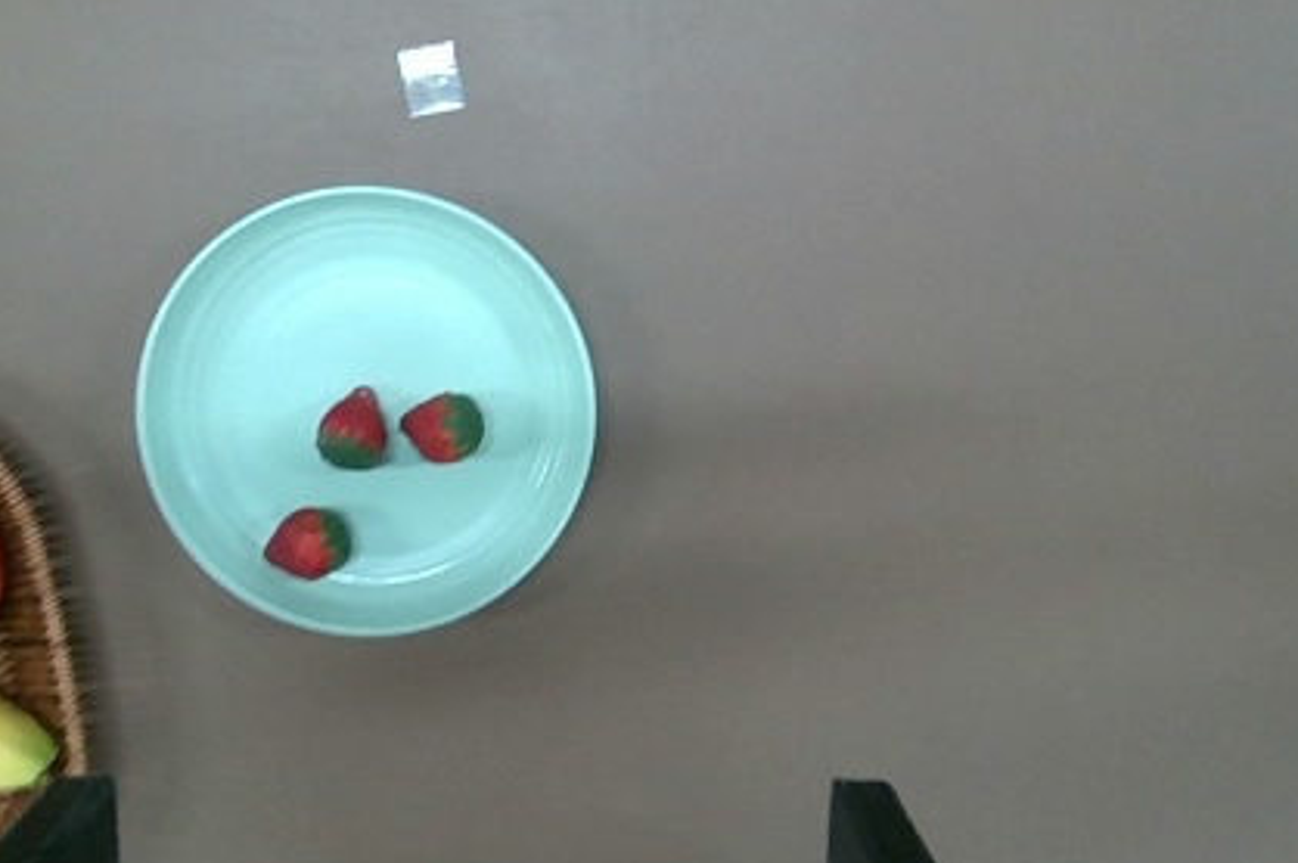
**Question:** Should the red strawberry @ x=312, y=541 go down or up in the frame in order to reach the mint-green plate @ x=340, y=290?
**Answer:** up

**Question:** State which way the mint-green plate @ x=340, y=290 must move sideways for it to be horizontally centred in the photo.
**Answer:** right

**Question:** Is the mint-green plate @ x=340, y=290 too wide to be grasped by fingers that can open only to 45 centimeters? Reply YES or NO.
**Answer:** NO

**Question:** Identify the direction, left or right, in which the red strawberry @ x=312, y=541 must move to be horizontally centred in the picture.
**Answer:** right

